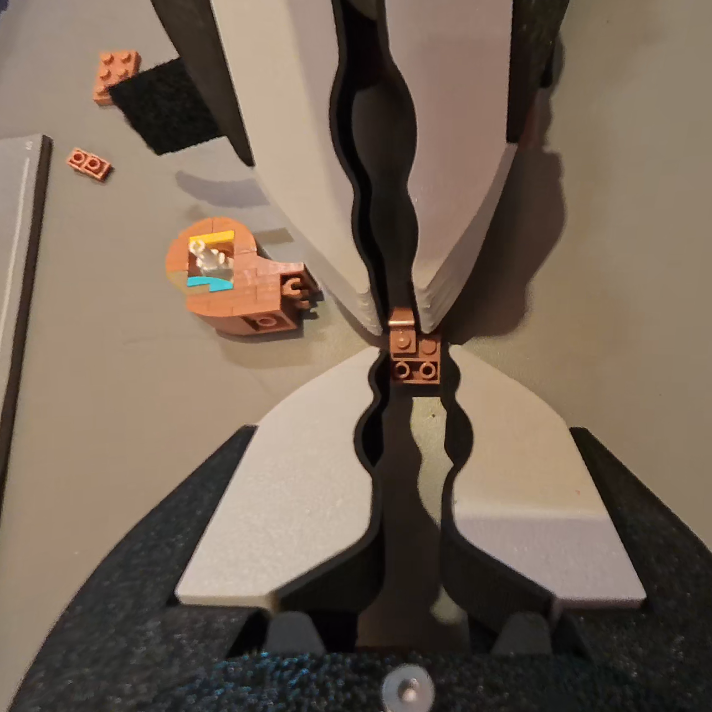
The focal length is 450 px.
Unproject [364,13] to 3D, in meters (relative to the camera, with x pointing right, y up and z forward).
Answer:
(0.004, 0.087, 0.123)

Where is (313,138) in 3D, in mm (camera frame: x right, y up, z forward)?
(-9, 51, 113)

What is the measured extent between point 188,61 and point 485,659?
0.429ft

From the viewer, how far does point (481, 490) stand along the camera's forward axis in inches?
2.95

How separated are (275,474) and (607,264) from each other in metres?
0.131

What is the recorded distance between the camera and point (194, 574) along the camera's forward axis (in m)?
0.066

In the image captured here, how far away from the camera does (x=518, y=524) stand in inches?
2.67

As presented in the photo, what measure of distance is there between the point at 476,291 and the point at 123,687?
0.137 meters

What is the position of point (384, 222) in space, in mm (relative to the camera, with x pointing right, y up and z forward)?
(13, 48, 170)

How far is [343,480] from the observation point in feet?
0.264

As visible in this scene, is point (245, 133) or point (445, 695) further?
point (245, 133)

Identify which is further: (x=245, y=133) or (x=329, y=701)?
(x=245, y=133)

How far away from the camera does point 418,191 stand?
11.2 cm

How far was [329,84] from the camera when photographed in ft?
0.353

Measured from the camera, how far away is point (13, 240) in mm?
200

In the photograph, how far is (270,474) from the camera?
0.274ft

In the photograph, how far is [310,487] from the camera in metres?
0.080

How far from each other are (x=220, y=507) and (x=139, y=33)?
0.233 metres

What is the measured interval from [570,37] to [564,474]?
183mm

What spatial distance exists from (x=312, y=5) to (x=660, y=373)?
0.136 meters
